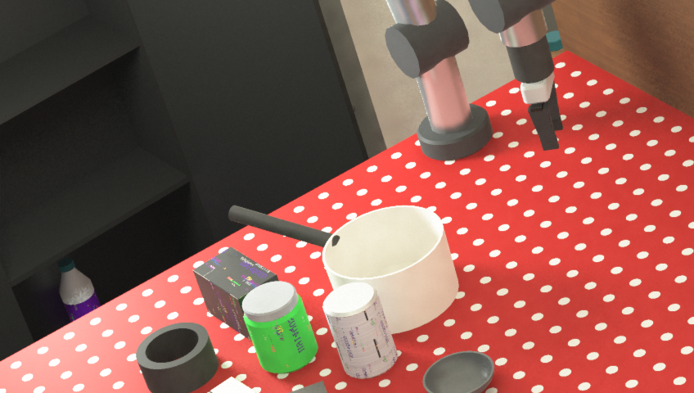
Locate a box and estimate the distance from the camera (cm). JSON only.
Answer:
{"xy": [230, 286], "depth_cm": 340.1}

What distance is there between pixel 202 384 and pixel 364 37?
1.100 metres

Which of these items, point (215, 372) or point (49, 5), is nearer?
point (215, 372)

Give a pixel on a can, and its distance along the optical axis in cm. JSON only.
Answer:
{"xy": [360, 330], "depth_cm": 321.7}

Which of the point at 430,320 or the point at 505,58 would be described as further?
the point at 505,58

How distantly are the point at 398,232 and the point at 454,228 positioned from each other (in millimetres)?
107

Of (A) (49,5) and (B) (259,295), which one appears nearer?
(B) (259,295)

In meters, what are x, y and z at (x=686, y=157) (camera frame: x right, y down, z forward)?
(0.479, -0.055, 3.498)

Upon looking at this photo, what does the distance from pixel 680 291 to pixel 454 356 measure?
1.012ft

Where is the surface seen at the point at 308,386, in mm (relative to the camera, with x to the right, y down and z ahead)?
(-51, 247, 3224)

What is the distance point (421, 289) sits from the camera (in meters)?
3.306

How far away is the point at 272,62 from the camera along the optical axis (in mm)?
4304

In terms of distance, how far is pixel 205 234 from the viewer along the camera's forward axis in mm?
4669

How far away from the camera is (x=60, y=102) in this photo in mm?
4603

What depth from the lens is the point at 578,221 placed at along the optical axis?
3.438 meters

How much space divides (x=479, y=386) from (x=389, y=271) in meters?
0.332

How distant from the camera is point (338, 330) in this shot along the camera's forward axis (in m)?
3.225

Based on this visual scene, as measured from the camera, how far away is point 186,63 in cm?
441.3

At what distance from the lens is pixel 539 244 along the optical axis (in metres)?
3.416
